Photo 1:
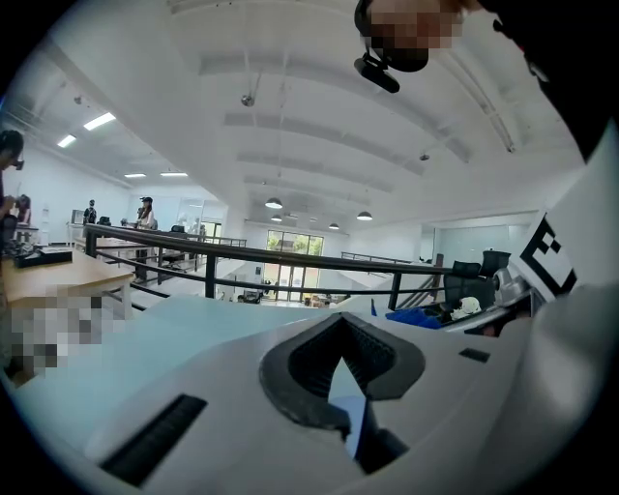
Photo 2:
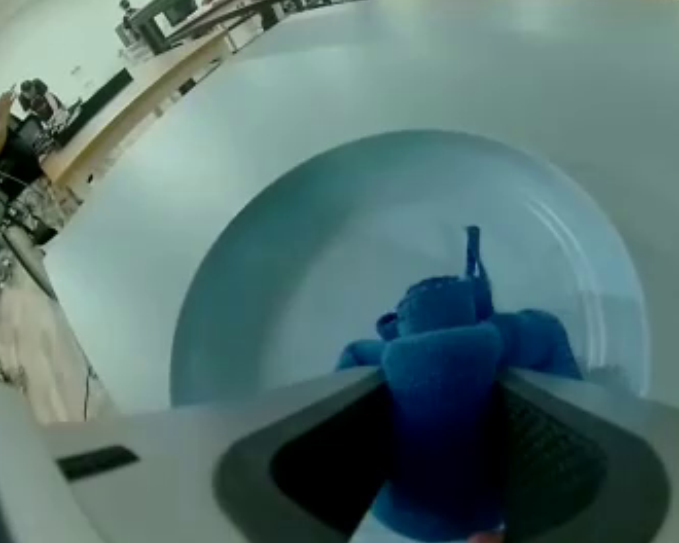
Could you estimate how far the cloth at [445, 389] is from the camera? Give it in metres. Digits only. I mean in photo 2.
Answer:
0.09
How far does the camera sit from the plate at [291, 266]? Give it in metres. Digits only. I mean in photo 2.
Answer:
0.22
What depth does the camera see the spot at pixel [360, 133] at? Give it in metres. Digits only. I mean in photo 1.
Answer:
2.76
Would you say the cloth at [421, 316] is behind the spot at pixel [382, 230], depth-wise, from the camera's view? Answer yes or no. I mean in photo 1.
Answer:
no
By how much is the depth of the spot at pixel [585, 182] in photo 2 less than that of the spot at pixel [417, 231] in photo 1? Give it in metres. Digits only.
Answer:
3.90
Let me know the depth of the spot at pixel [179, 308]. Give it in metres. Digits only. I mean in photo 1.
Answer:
0.46
